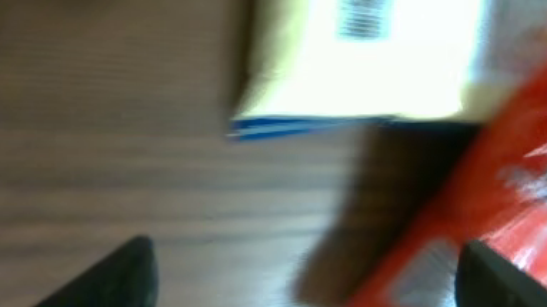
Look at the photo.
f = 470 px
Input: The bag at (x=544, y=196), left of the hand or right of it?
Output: right
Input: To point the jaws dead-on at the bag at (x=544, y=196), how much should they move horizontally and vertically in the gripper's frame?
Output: Move the gripper 8.7 cm right and 3.3 cm down.
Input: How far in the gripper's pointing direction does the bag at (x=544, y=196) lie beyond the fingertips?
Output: Estimated 6.6 cm.
